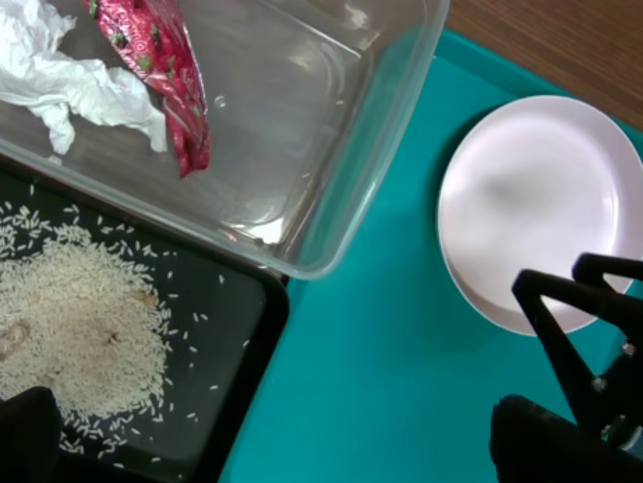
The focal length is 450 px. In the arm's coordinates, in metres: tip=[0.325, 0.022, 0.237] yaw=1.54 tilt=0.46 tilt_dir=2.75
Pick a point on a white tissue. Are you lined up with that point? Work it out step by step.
White tissue: pixel (48, 83)
Going straight down, the gripper lands at: (221, 288)
Offset right in the picture ~ -0.107 m
Offset up in the picture ~ 0.128 m
Picture right, in the arm's axes = (cos(yaw), sin(yaw)) = (cos(1.54), sin(1.54)) = (0.031, 1.000)
Picture up, in the arm's axes = (-sin(yaw), cos(yaw)) = (-1.000, 0.031)
Move = offset right * picture right + offset up * picture up = -0.107 * (0.031, 1.000) + 0.128 * (-1.000, 0.031) = (-0.131, -0.103) m
New position = tip + move = (0.325, 0.022) + (-0.131, -0.103) = (0.194, -0.081) m
Length of the move = sqrt((-0.131)**2 + (-0.103)**2) = 0.167 m
Lined up (within 0.02 m)? 0.167 >= 0.02, so no
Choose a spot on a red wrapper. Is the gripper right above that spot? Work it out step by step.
Red wrapper: pixel (141, 23)
Going straight down, the gripper lands at: (221, 288)
Offset right in the picture ~ -0.053 m
Offset up in the picture ~ 0.170 m
Picture right, in the arm's axes = (cos(yaw), sin(yaw)) = (cos(1.54), sin(1.54)) = (0.031, 1.000)
Picture up, in the arm's axes = (-sin(yaw), cos(yaw)) = (-1.000, 0.031)
Move = offset right * picture right + offset up * picture up = -0.053 * (0.031, 1.000) + 0.170 * (-1.000, 0.031) = (-0.172, -0.048) m
New position = tip + move = (0.325, 0.022) + (-0.172, -0.048) = (0.153, -0.026) m
Length of the move = sqrt((-0.172)**2 + (-0.048)**2) = 0.179 m
Lined up (within 0.02 m)? 0.179 >= 0.02, so no
